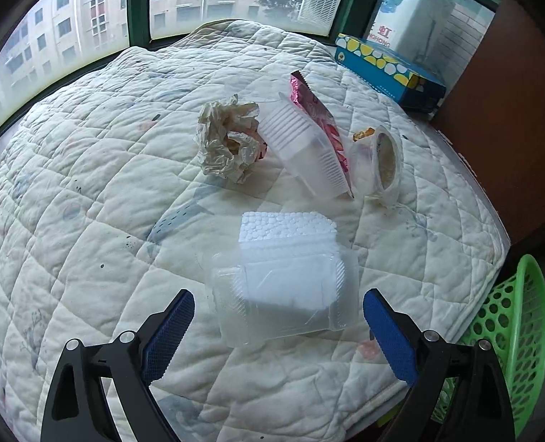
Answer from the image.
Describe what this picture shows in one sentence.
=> Two black gripper fingers are spread on either side of a clear plastic container on a quilted white cloth, with a crumpled wad, a ridged clear cup, a pink wrapper and a blue box with yellow spots further back.
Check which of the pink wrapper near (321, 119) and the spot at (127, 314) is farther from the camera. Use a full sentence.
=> Comparing how far the pink wrapper near (321, 119) and the spot at (127, 314) are from the camera, the farther is the pink wrapper near (321, 119).
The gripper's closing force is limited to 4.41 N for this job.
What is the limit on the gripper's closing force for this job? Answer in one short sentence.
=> The closing force is limited to 4.41 N.
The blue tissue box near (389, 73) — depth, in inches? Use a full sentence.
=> The blue tissue box near (389, 73) has a depth from the camera of 11.7 inches.
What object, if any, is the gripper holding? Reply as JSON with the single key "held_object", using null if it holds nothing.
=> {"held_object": null}
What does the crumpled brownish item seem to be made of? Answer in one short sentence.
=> It seems to be made of thin paper.
